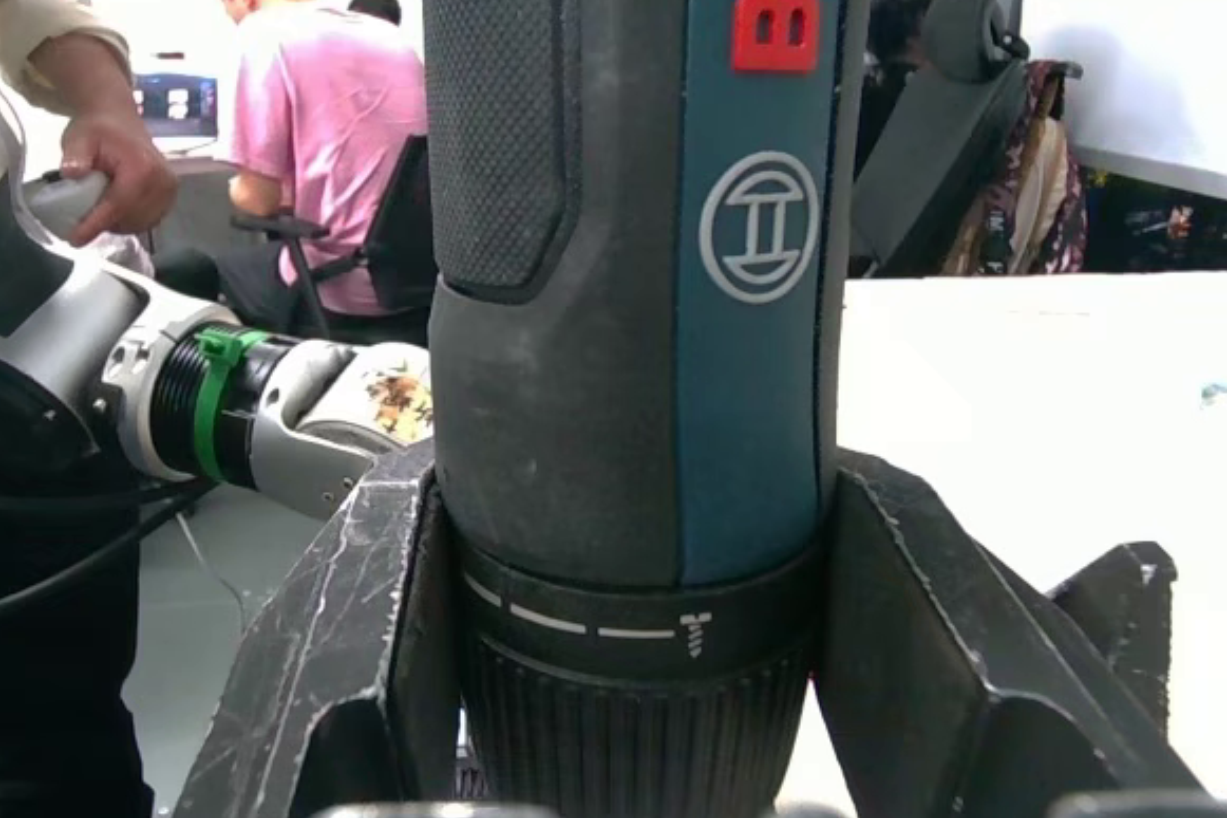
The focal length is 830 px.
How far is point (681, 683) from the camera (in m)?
0.073
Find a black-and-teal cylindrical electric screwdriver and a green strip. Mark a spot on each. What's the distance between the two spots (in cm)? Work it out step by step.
Black-and-teal cylindrical electric screwdriver: pixel (647, 30), depth ≈ 5.7 cm
Green strip: pixel (224, 347), depth ≈ 26.5 cm
Gap across the image ≈ 11.6 cm
Depth gap = 26.5 - 5.7 = 20.8 cm
Distance = √(gap across the image² + depth gap²) = √(11.6² + 20.8²) = 23.8 cm
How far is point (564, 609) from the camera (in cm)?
7.1
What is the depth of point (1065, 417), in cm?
44.4
